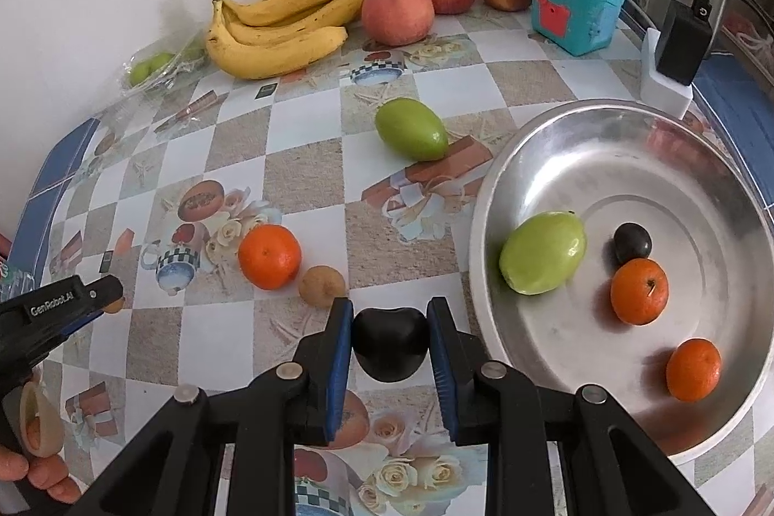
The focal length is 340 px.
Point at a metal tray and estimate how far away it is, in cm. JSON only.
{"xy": [609, 161], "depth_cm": 20.6}
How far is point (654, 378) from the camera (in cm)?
13.7
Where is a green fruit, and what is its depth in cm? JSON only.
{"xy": [542, 253], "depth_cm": 15.7}
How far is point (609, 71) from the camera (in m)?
0.26
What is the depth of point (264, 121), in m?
0.29
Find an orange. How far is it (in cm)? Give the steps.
Pixel: (269, 253)
Edges: (252, 229), (287, 283)
Size in the image = sqrt((287 - 252)^2 + (283 - 229)^2) = 64 px
Physical size ≈ 3.9 cm
Depth = focal length * physical size / size in the image = 340 * 3.9 / 64 = 20.7 cm
